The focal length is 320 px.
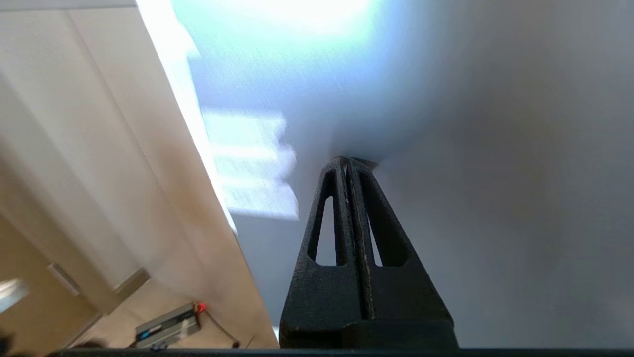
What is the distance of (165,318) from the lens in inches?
47.69

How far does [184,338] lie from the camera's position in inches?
46.16
